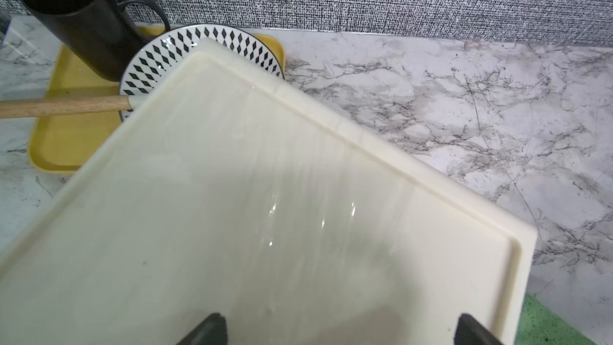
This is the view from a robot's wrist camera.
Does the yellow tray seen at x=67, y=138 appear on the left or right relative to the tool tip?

left

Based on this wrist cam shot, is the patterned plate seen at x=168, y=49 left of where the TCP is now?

yes

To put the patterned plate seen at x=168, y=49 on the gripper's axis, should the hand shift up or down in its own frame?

up

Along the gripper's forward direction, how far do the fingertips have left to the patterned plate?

0.311 m

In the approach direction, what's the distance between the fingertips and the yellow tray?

0.240 m

